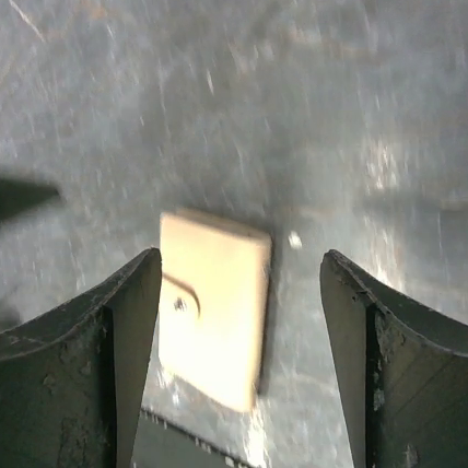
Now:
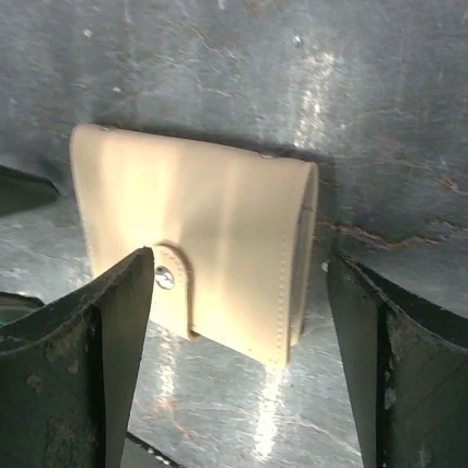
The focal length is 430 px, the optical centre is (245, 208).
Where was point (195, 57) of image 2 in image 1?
[200, 121]
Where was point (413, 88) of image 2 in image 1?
[316, 112]
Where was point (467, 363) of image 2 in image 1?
on the gripper
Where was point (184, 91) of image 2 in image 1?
[196, 143]
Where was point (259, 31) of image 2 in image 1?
[232, 99]
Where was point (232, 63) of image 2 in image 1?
[220, 121]
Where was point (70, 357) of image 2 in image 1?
on the gripper
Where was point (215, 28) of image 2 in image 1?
[210, 103]
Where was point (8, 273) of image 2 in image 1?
hidden
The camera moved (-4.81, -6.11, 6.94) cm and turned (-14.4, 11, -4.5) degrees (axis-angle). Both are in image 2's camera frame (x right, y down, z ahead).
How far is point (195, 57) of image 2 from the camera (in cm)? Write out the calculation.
Match in image 1: (200, 121)
Lens distortion: small
Corrected for the turn = (200, 121) rotated by (14.4, -11, 4.5) degrees = (118, -14)
Parallax in x = 118 - 195 = -77 px
Pixels from centre = 118 - 245 = -127 px
Depth = (focal length * move right - pixels from centre * move ahead) / parallax = (430 * (-4.81) - (-127) * 6.94) / (-77) = (-2068.3 - (-881.38)) / (-77) = -1186.92 / (-77) = 15.4 cm
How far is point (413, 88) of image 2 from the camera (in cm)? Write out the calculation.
Match in image 1: (316, 112)
Lens distortion: small
Corrected for the turn = (316, 112) rotated by (14.4, -11, 4.5) degrees = (247, -5)
Parallax in x = 247 - 413 = -166 px
Pixels from centre = 247 - 245 = 2 px
Depth = (focal length * move right - pixels from centre * move ahead) / parallax = (430 * (-4.81) - 2 * 6.94) / (-166) = (-2068.3 - 13.88) / (-166) = -2082.18 / (-166) = 12.5 cm
